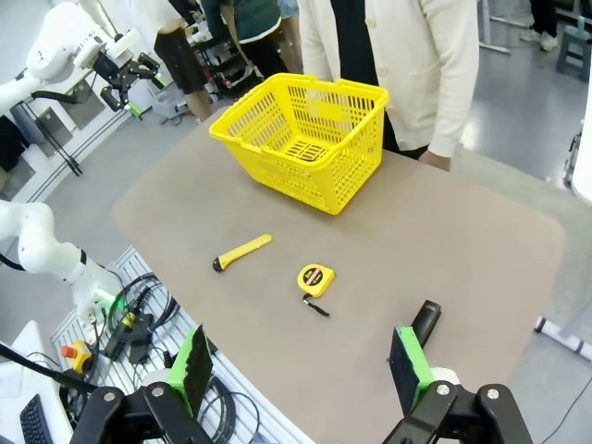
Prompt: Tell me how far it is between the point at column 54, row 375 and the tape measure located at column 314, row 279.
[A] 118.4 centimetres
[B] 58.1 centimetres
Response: B

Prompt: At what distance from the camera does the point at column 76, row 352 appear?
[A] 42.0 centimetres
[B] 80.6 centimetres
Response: B

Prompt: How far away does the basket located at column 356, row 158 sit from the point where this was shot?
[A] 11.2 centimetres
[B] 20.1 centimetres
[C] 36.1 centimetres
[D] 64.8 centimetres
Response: D

